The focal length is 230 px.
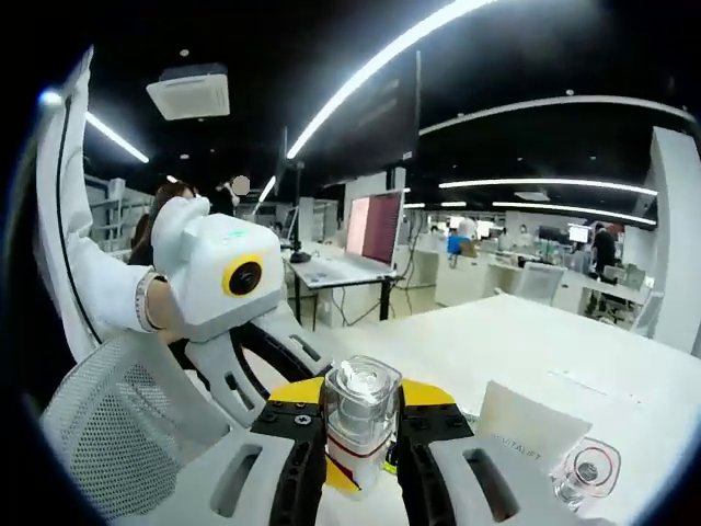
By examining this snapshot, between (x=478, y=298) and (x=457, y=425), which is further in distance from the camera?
(x=478, y=298)

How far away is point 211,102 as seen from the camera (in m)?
1.55

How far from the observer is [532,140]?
7.908ft

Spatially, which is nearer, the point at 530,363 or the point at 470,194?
the point at 530,363

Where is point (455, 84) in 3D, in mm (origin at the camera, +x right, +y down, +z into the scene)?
(994, -2086, 1771)

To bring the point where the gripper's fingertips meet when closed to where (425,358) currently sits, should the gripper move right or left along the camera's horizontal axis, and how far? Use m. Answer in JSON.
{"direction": "right", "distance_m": 0.116}

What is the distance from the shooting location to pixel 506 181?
12.524 feet

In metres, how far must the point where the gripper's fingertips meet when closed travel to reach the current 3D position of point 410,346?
0.41

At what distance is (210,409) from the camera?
0.717 ft

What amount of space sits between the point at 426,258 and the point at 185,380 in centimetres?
349.7

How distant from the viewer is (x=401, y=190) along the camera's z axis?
625 mm

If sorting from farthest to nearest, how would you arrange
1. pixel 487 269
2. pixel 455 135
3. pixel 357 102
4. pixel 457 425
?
1. pixel 455 135
2. pixel 487 269
3. pixel 357 102
4. pixel 457 425

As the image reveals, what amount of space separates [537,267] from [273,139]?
154.33 inches

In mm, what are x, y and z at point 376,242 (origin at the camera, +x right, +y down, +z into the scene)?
(36, -99, 731)

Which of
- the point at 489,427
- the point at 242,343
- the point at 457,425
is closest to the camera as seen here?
the point at 457,425

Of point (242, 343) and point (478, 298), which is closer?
point (242, 343)

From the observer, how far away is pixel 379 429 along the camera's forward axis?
0.09 m

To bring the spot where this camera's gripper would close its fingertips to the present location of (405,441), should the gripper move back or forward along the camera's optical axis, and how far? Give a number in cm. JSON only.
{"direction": "back", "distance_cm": 6.7}

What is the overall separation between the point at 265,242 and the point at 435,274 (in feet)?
11.59

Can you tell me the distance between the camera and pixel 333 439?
3.41 inches

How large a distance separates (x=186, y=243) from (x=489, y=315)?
33.04 inches

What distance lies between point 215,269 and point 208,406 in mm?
252

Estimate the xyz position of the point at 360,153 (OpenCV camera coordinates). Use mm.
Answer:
(-12, -381, 666)

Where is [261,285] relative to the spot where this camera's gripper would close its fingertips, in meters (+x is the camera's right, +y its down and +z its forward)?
(-0.074, -0.049, 0.002)

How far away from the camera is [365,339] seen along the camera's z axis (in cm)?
54.2

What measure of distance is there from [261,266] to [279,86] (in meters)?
2.85

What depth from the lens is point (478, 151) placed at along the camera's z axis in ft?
10.97
